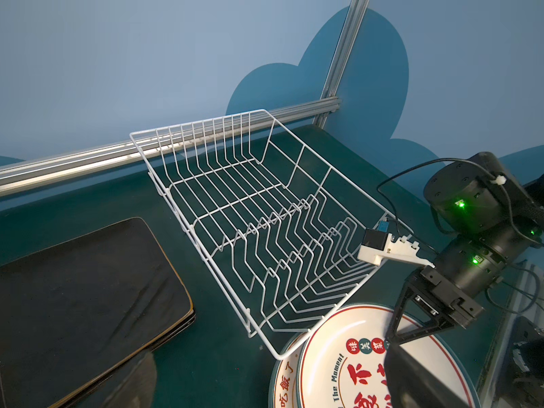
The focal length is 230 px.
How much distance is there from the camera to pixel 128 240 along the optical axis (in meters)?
0.345

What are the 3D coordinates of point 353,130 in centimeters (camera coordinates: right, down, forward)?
(27.3, -22.8, 78.8)

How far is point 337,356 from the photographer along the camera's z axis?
296 millimetres

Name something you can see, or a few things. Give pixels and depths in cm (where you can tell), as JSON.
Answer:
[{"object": "white wire dish rack", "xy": [200, 125]}, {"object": "top round plate", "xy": [345, 350], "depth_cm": 30.0}]

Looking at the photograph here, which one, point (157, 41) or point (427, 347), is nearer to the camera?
point (427, 347)

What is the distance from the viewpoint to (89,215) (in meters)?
0.394

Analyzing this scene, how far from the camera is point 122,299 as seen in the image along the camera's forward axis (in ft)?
0.960

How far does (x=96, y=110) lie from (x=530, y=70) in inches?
33.66

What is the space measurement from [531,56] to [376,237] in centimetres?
52.9

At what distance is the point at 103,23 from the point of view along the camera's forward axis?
1.154 feet

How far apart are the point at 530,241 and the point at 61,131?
65.9 centimetres

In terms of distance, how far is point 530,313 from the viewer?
0.480m

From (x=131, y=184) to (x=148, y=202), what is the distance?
0.059 m

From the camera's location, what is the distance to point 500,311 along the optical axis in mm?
467

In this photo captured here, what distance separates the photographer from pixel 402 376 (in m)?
0.086

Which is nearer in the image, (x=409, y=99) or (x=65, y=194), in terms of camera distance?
(x=65, y=194)

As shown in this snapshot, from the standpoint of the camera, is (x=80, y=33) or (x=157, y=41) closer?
(x=80, y=33)

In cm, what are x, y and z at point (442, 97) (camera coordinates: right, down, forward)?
(43.5, -25.3, 60.6)
